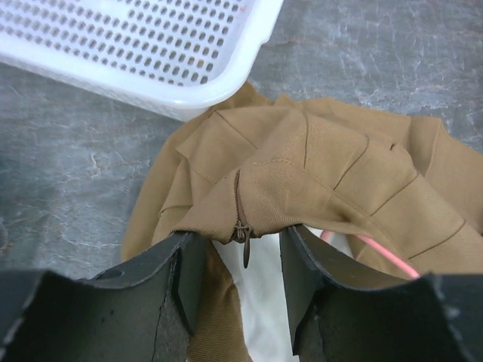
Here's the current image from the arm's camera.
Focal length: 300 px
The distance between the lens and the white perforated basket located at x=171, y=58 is 11.5 inches.
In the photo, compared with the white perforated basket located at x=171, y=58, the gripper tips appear lower.
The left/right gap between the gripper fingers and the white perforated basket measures 2.8 inches to the left.
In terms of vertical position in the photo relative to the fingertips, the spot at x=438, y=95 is further up.
